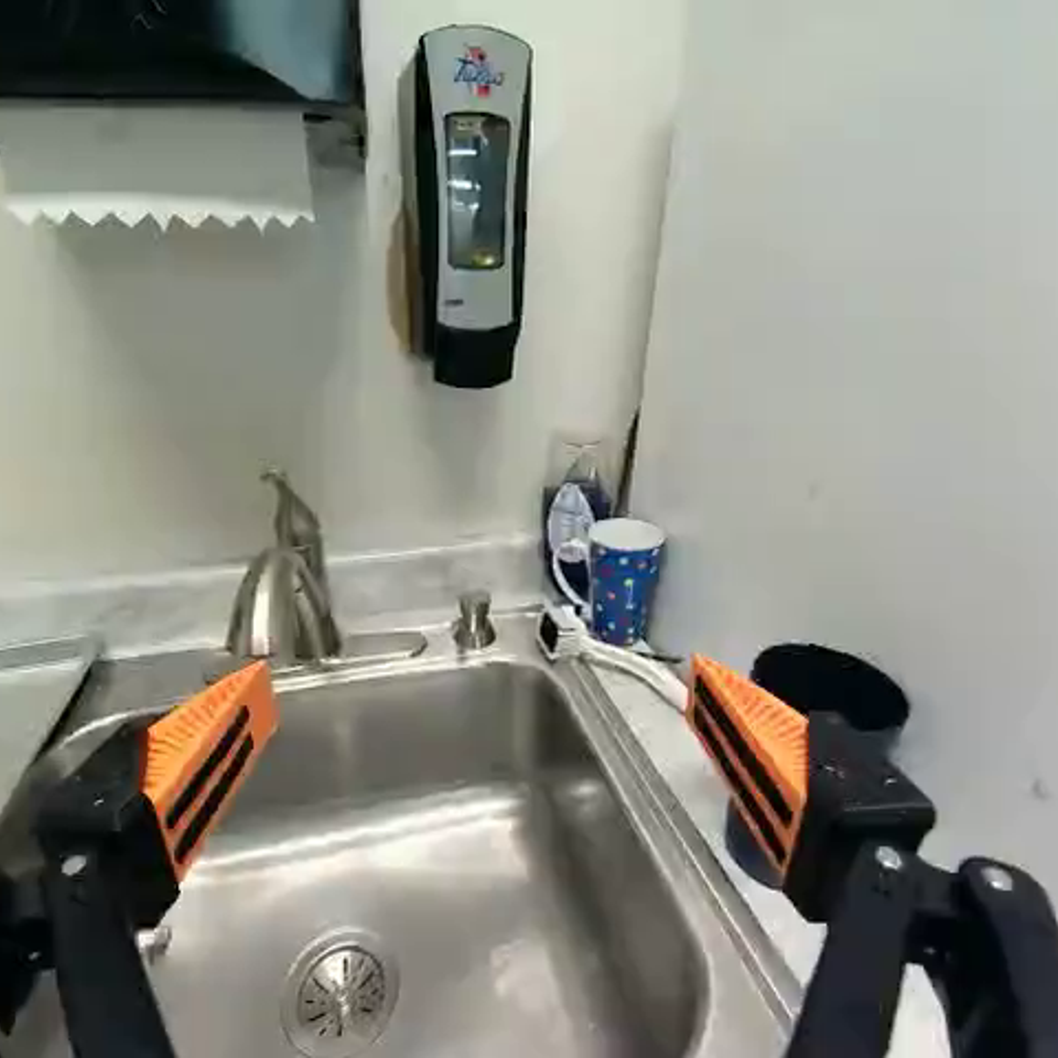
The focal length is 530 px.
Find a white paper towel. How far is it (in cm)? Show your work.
Position in the image: (91, 164)
Endpoints: (3, 167), (307, 167)
Size in the image = 307 - 3 = 304 px
Actual size: about 19.3 cm
Depth = focal length * actual size / size in the image = 530 * 19.3 / 304 = 33.6 cm
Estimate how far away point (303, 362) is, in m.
0.597
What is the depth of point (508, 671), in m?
0.639
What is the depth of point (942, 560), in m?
0.314
